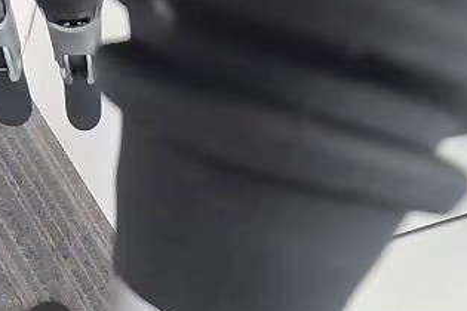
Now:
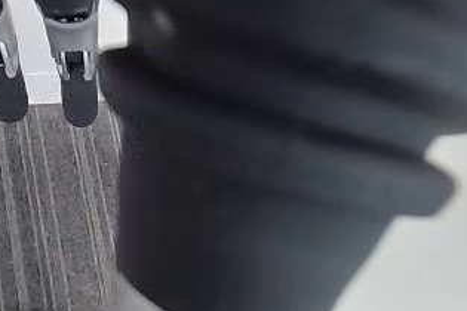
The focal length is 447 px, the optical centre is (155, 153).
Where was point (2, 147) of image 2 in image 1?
out of view
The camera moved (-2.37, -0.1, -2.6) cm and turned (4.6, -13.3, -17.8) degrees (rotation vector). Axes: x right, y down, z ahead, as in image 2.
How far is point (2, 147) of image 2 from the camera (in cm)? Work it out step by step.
Same point in image 1: out of view, so can't triangulate
Depth ≈ 74.4 cm
